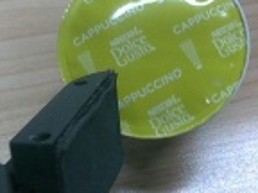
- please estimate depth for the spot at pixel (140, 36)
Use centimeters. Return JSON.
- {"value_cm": 10.1}
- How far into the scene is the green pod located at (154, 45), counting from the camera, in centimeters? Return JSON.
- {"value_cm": 10.1}
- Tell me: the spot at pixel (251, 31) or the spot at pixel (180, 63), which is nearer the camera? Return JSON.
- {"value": "spot at pixel (180, 63)"}
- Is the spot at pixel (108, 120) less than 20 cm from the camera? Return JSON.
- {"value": true}
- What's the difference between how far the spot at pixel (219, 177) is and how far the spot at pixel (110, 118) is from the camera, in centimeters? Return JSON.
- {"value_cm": 3.0}
